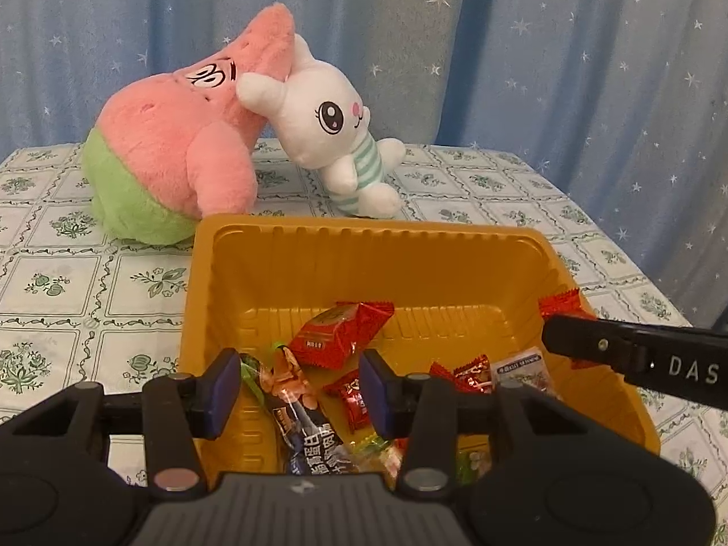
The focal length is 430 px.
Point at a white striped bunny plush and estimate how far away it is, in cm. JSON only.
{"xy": [318, 116], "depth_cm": 34.2}
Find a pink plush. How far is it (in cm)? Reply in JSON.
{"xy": [181, 131], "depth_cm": 30.1}
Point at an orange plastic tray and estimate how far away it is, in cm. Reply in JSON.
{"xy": [466, 288], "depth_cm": 32.1}
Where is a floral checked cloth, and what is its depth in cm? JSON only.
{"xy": [26, 303], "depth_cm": 28.2}
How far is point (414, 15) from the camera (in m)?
0.500
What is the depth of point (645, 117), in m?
0.587
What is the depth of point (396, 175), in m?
0.507
